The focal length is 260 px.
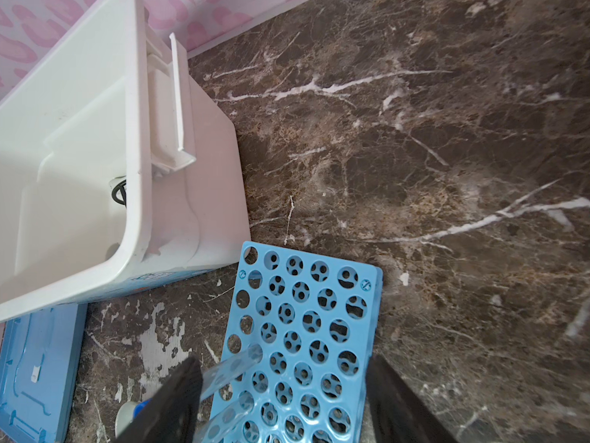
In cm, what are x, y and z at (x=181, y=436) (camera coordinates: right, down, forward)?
(-3.5, 6.2, 7.7)

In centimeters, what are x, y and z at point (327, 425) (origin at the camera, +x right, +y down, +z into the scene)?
(2.4, 14.4, 19.4)

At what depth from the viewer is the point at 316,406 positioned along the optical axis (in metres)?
0.20

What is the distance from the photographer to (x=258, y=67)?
0.36m

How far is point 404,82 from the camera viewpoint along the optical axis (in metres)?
0.28

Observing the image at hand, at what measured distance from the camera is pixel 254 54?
368 mm

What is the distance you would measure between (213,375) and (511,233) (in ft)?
0.84

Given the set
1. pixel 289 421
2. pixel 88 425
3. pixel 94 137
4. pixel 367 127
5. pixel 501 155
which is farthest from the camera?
pixel 88 425

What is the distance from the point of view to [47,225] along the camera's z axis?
1.117 feet

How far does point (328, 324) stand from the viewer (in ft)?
0.68

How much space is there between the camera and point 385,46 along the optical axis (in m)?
0.29

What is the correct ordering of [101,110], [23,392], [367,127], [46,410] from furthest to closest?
[23,392] > [46,410] > [101,110] > [367,127]

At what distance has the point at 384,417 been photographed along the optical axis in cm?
7.5

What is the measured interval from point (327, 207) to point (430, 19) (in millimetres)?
211

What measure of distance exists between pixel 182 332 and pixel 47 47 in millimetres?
533

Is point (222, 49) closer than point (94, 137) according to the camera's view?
No

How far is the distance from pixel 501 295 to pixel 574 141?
0.13 metres

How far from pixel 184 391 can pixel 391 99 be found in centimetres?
29.6

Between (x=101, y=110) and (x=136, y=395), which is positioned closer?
(x=101, y=110)

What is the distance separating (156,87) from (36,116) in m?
0.23

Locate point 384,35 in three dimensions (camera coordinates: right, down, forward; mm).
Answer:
(99, -194, 295)

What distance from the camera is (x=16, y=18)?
0.39 m

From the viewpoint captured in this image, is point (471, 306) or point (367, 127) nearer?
point (471, 306)
